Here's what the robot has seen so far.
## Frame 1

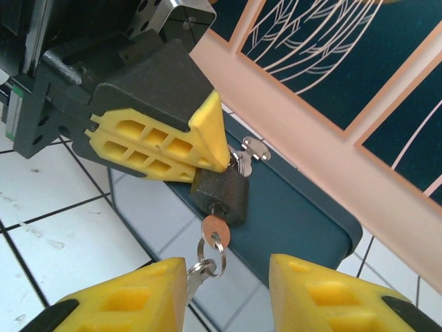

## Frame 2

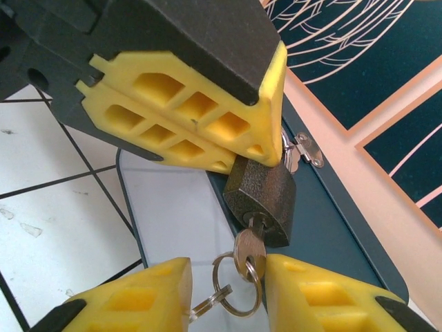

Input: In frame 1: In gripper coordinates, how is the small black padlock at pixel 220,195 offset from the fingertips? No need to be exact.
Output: Left: 0 cm, up: 0 cm, forward: 5 cm.
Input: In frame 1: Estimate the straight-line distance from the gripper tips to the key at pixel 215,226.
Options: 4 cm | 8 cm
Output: 4 cm
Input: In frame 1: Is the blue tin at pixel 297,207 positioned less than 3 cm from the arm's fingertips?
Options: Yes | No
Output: No
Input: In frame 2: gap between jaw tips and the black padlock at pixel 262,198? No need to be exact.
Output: 3 cm.
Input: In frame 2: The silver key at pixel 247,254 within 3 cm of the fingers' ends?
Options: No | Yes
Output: Yes
